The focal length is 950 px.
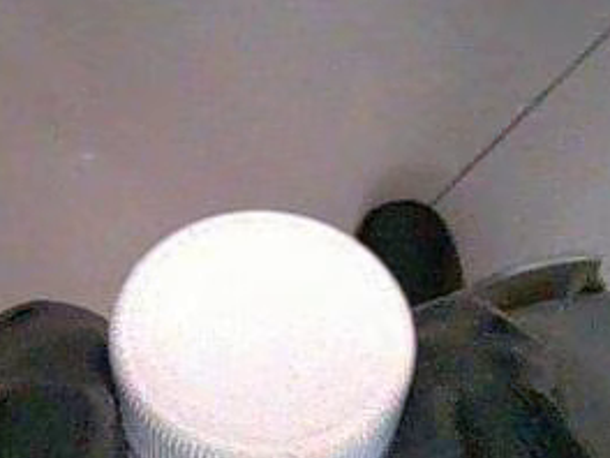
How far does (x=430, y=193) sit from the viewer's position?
0.646 m

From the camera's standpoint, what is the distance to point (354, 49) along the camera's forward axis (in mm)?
646

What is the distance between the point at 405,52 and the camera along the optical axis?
0.644m

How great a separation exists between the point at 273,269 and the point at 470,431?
0.024 metres

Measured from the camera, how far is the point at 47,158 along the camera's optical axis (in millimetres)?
672

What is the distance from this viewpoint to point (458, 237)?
64.7 centimetres

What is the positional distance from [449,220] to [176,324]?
57.2 cm

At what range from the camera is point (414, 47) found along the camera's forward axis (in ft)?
2.108

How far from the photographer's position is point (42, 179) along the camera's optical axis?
0.673 m

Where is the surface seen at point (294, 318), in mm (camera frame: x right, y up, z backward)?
(-1, -8, -88)

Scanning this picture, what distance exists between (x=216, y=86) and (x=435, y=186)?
164 millimetres

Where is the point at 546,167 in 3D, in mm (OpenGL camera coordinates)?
(155, 38, -640)

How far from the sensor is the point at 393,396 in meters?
0.084

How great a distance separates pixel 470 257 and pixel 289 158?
0.453 feet

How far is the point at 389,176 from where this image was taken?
0.648 meters

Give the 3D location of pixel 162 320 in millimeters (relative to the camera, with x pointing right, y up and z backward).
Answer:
(-13, -8, -86)

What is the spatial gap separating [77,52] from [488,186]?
300 millimetres

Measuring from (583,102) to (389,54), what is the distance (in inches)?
5.02
